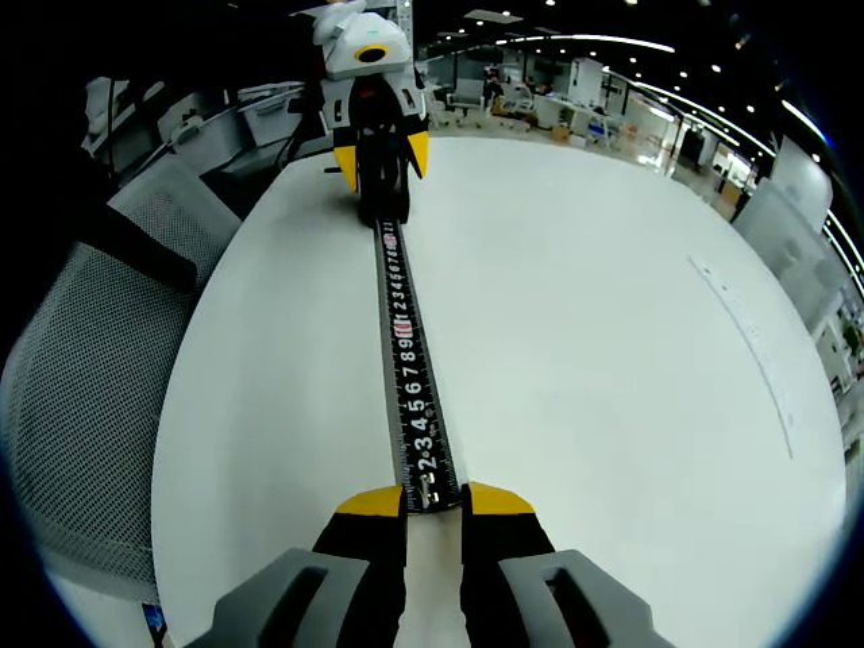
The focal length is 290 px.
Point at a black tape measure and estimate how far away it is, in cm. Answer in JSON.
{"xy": [419, 431], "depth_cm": 13.6}
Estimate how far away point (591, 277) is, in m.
0.218
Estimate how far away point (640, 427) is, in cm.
14.2
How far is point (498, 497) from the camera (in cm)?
8.7
